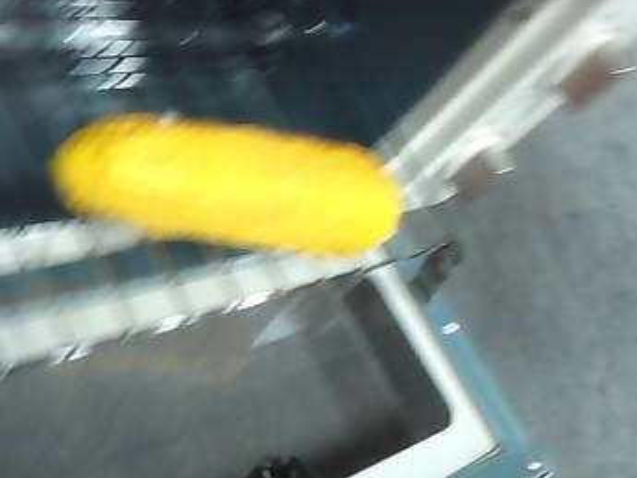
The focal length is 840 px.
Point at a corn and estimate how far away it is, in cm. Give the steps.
Position in the image: (205, 179)
Edge pixels: (220, 242), (233, 124)
Apparent size = sqrt((233 - 220)**2 + (242 - 124)**2) = 119 px
Real size ~ 4.4 cm
Depth = focal length * real size / apparent size = 840 * 4.4 / 119 = 31.1 cm
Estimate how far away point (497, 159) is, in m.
0.417
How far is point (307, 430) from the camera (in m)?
0.393
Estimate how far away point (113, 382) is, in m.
0.353
